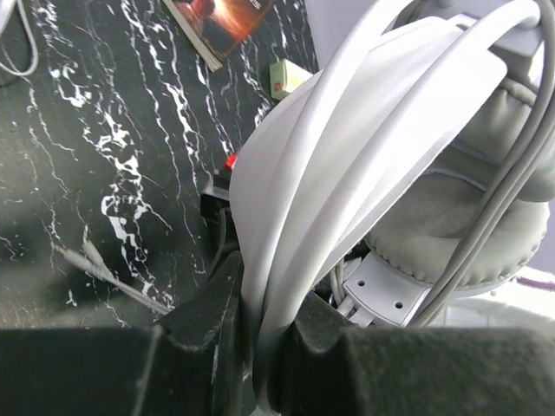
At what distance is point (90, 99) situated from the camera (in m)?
0.377

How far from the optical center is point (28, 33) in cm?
33.3

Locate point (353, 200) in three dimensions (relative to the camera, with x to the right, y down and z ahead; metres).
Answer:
(0.015, -0.001, 0.076)

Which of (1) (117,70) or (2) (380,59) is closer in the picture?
(2) (380,59)

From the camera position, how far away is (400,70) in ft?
0.278

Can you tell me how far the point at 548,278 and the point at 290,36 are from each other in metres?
0.561

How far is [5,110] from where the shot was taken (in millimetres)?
315

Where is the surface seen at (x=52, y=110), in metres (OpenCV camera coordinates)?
(-0.213, -0.092, 0.346)

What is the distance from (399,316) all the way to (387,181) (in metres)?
0.166

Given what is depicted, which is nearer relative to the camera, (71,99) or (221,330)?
(221,330)

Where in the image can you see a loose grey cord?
(108, 277)

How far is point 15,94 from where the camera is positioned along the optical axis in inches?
12.67

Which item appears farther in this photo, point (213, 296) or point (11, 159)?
point (11, 159)

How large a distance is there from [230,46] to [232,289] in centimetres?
50.3

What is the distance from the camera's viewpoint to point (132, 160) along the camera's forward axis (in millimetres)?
410

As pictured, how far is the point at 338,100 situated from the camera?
0.085m

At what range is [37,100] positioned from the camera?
0.336 meters

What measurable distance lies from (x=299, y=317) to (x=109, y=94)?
392 mm

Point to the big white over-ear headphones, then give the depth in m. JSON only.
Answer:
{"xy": [355, 156], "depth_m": 0.082}
